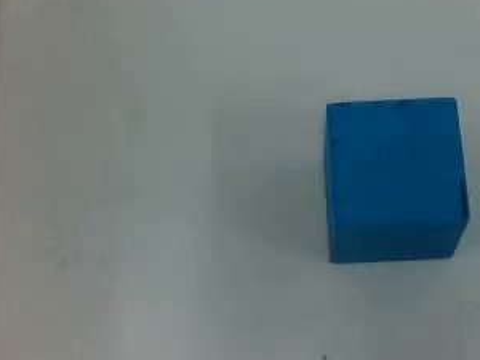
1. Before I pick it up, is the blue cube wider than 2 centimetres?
Yes.
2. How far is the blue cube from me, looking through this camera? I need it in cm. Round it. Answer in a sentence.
The camera sees the blue cube at a depth of 35 centimetres.
